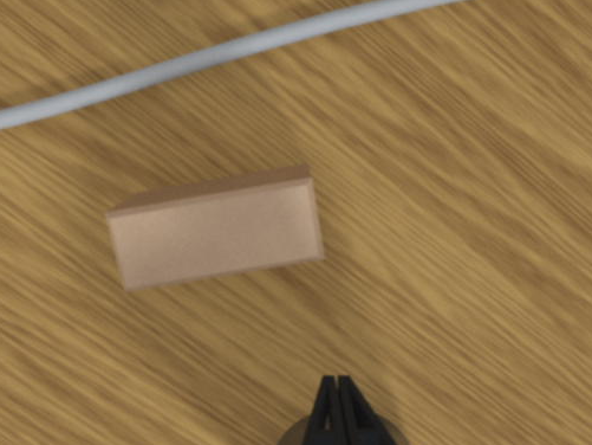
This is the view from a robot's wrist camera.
Operator: Distance of the block at 216,227 relative to the surface at 412,44 in cm? No need to be exact. Use a full sentence.
Robot: Measured in 3D, the distance from the surface at 412,44 to the block at 216,227 is 8 centimeters.
Operator: Distance of the surface at 54,71 relative to the surface at 58,305 in cm? No need to be exact. Use a full sentence.
Robot: Measured in 3D, the distance from the surface at 58,305 to the surface at 54,71 is 7 centimeters.
Operator: Distance of the surface at 200,416 relative to the surface at 410,25 in cm? No need to be exact. Use a full sentence.
Robot: Measured in 3D, the distance from the surface at 410,25 to the surface at 200,416 is 14 centimeters.
Operator: Distance of the surface at 294,128 relative to the surface at 248,336 in cm? No need to be exact. Use a full sentence.
Robot: Measured in 3D, the distance from the surface at 248,336 to the surface at 294,128 is 7 centimeters.
Operator: How far does the camera sit from the surface at 200,416 in cm? No need to be exact. Use a full sentence.
Robot: The image puts the surface at 200,416 at a depth of 18 centimeters.
Operator: Hey, which is nearer the camera, the block at 216,227 or the surface at 54,71? Use a full sentence.
Robot: From the camera's viewpoint, the closer of the block at 216,227 and the surface at 54,71 is the block at 216,227.
Operator: How far is the surface at 410,25 from where the picture was taken in cm? No need to be exact. Use a full sentence.
Robot: Relative to the camera, the surface at 410,25 sits at a depth of 16 centimeters.
Operator: distance camera the surface at 248,336
I need it in cm. No need to be exact. Use a full sentence.
Robot: The z-distance from the camera to the surface at 248,336 is 18 centimeters.
